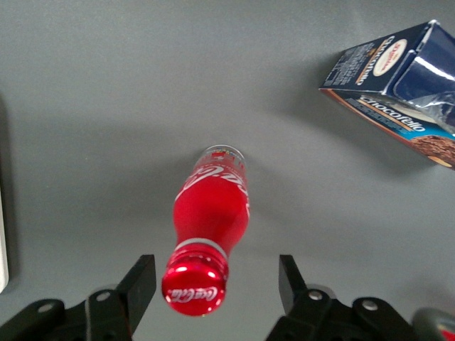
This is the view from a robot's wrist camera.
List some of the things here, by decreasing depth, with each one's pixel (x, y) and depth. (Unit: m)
white object: [3, 266], 0.321 m
red Coca-Cola bottle: [211, 215], 0.156 m

